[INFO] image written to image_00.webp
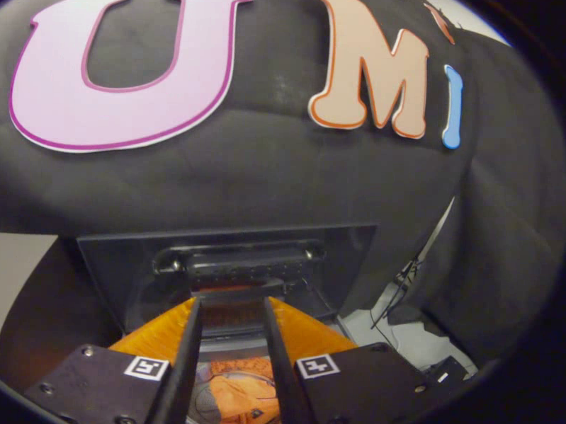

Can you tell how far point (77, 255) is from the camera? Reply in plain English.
The camera is 0.199 m from point (77, 255).

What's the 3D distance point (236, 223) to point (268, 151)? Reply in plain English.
Around 0.116 m, point to point.

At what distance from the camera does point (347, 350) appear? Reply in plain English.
Roughly 0.076 m from the viewpoint.

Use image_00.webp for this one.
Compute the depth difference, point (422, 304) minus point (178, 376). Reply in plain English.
Depth difference is 1.019 m.

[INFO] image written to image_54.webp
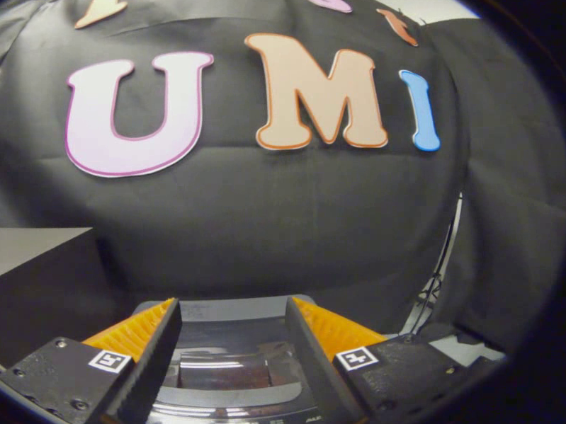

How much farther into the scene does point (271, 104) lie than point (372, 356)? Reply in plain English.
Close to 0.309 m.

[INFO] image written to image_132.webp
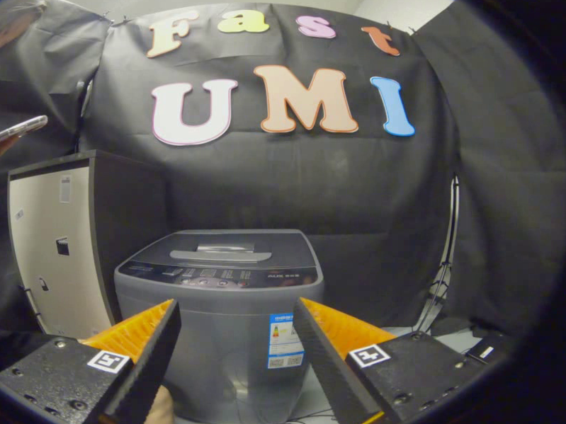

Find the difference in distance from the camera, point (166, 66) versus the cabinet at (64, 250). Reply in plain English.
Roughly 0.355 m.

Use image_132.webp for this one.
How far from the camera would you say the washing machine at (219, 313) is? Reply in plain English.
It's about 0.323 m away.

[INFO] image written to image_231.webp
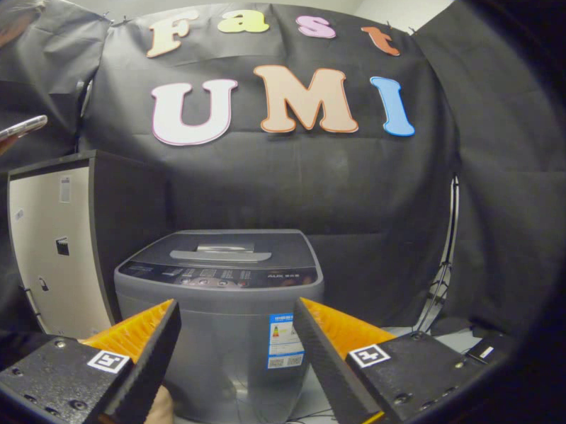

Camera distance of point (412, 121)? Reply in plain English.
It's roughly 0.763 m from the lens.

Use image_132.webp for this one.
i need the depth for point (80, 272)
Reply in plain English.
I'd say 0.286 m.

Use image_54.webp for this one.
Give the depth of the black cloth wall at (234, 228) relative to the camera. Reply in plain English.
Close to 0.415 m.

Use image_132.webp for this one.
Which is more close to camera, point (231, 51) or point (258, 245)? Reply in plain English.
Point (258, 245) is closest.

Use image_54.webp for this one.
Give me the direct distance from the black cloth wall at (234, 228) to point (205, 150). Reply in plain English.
Approximately 0.170 m.

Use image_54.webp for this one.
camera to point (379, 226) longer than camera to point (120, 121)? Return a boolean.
True

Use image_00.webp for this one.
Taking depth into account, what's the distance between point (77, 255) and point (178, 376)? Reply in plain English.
It's about 0.259 m.

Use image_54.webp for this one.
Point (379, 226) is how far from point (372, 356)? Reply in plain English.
That's roughly 0.508 m.

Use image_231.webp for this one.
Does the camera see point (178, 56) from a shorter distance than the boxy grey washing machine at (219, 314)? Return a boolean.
False

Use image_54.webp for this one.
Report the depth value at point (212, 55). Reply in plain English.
Roughly 0.344 m.

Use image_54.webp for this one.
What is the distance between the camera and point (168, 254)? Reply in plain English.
0.384 m or so.

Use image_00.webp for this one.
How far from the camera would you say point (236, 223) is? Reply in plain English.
About 0.307 m from the camera.

